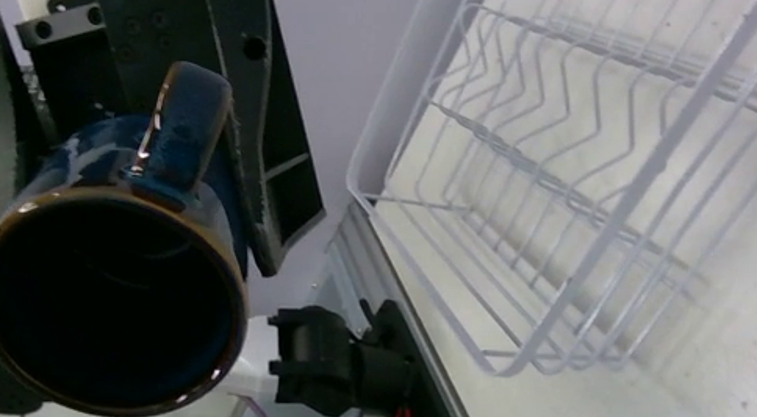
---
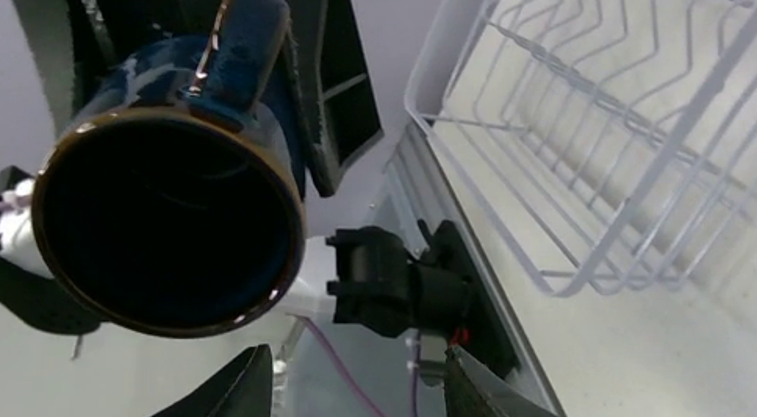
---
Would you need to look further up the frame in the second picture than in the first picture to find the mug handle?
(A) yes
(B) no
(A)
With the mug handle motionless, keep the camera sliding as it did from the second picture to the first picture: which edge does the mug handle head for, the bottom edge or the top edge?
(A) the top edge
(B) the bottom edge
(B)
